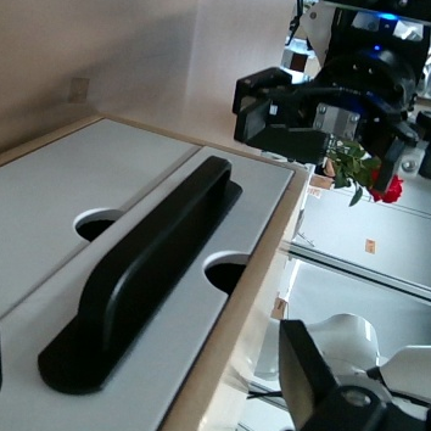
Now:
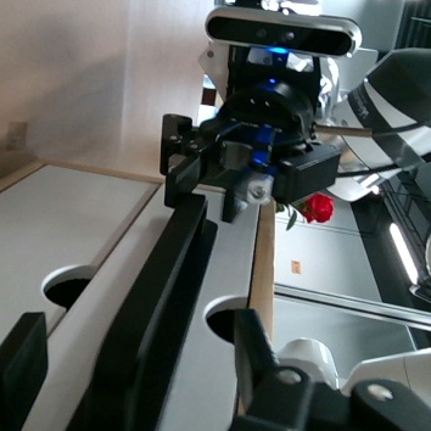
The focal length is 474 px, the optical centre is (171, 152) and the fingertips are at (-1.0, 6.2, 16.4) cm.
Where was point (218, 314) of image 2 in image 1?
[218, 266]
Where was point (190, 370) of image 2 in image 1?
[176, 306]
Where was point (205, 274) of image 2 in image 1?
[215, 230]
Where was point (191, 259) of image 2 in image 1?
[206, 217]
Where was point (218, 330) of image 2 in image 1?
[214, 279]
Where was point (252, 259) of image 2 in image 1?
[267, 222]
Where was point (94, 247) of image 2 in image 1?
[126, 196]
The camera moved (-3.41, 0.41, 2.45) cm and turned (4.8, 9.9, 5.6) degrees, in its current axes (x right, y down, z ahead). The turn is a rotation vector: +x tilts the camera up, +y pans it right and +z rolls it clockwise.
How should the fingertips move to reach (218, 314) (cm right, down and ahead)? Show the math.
Match in image 1: (218, 266)
Lens distortion: small
With the camera's turn undone = (218, 266) rotated by (-4.8, -9.9, -5.6) degrees = (149, 307)
Disparity in x = 149 - 218 = -69 px
Pixels from centre = 149 - 171 = -22 px
Depth = (focal length × move right - pixels from centre × move ahead) / disparity = (474 × (-3.41) - (-22) × 2.45) / (-69) = (-1616.34 - (-53.9)) / (-69) = -1562.44 / (-69) = 22.6 cm
Right of the camera = (x - centre x) × depth / focal length = (218 - 171) × 22.6 / 474 = 2.2 cm
Down from the camera = (y - centre y) × depth / focal length = (314 - 152) × 22.6 / 474 = 7.7 cm
Offset = (right, down, depth) - fingertips = (2.2, 7.7, 22.6) - (-1.0, 6.2, 16.4) = (3.2, 1.5, 6.2) cm
Would the fingertips close on that exact spot? no
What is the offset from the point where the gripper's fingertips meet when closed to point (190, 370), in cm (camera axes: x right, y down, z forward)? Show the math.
Match in image 1: (176, 306)
Lens distortion: small
With the camera's turn undone = (176, 306) rotated by (-4.8, -9.9, -5.6) degrees = (110, 356)
Disparity in x = 110 - 190 = -80 px
Pixels from centre = 110 - 171 = -61 px
Depth = (focal length × move right - pixels from centre × move ahead) / disparity = (474 × (-3.41) - (-61) × 2.45) / (-80) = (-1616.34 - (-149.45)) / (-80) = -1466.89 / (-80) = 18.3 cm
Right of the camera = (x - centre x) × depth / focal length = (190 - 171) × 18.3 / 474 = 0.7 cm
Down from the camera = (y - centre y) × depth / focal length = (370 - 152) × 18.3 / 474 = 8.4 cm
Offset = (right, down, depth) - fingertips = (0.7, 8.4, 18.3) - (-1.0, 6.2, 16.4) = (1.7, 2.2, 1.9) cm
Would the fingertips close on that exact spot? no
